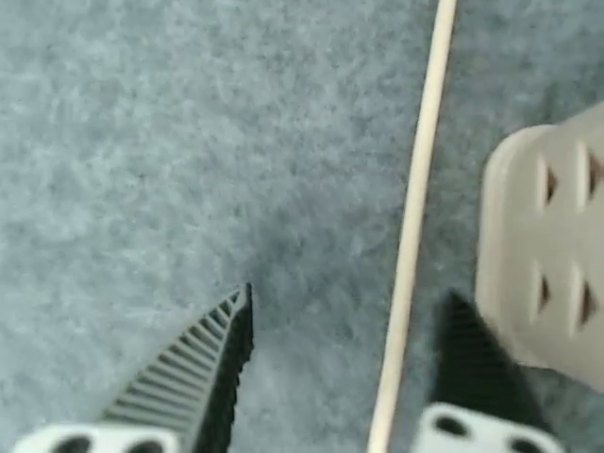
Range to the point at (25, 272)? (Unit: millimeters)

Approximately 131 mm

how far away is the point at (327, 438) from the camera in this shot
(Unit: millimeters)

Approximately 129 mm

Estimate the true distance between the point at (41, 187) and the point at (526, 149). (Unit: millimeters)

Approximately 140 mm

Is the point at (41, 187) less than 100 mm from the camera? True or false?

False

